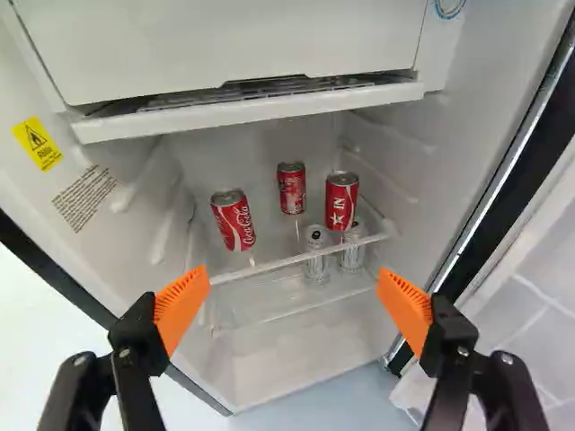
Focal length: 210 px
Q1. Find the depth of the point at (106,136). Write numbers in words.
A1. one hundred eighty millimetres

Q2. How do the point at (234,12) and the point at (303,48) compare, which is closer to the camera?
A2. the point at (234,12)

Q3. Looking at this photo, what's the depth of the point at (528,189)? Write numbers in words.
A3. two hundred twelve millimetres

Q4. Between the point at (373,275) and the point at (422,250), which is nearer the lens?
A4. the point at (422,250)

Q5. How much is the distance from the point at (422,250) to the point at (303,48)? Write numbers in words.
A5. three hundred thirty-five millimetres

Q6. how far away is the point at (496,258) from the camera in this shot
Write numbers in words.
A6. two hundred fifty-five millimetres

